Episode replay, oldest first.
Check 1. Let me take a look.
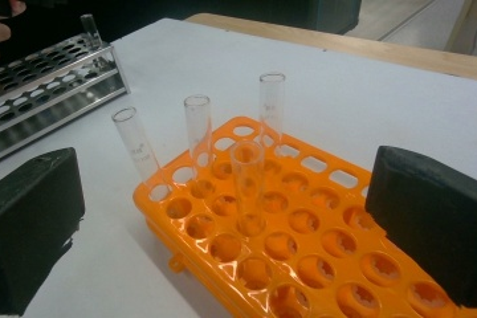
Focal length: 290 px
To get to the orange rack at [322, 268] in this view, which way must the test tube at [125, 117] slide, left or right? Right
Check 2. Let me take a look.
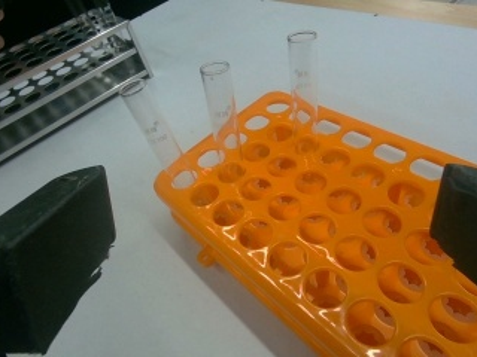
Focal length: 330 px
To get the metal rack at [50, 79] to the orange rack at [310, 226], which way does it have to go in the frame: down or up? Down
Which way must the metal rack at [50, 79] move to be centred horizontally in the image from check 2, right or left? Right
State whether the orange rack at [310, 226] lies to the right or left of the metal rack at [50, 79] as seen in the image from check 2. Right
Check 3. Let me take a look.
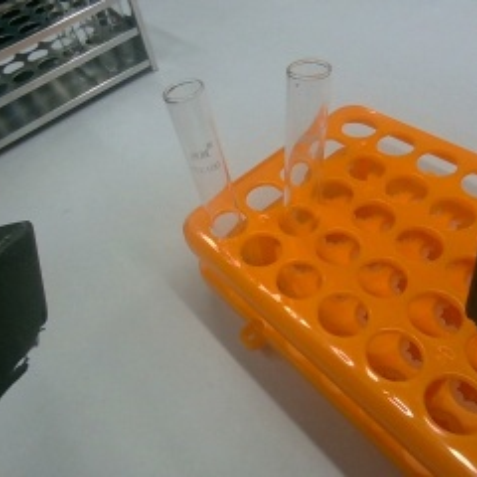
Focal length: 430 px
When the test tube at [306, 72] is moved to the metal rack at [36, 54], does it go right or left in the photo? Left
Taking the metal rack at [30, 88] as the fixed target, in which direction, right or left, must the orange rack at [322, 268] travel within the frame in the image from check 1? Left
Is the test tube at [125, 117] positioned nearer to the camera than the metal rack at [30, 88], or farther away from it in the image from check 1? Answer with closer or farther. Closer
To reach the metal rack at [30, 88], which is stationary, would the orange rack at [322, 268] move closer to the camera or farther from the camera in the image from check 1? Farther
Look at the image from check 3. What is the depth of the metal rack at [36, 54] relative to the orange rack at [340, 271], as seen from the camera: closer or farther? Farther
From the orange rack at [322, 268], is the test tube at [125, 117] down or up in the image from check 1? Up
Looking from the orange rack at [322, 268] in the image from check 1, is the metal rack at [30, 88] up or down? Up
